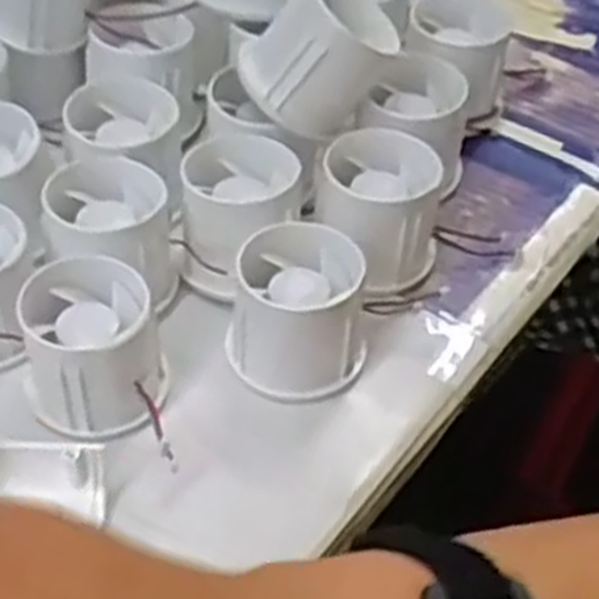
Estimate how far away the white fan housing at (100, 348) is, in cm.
42.0
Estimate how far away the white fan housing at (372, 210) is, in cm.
47.0
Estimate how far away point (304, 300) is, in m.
0.407
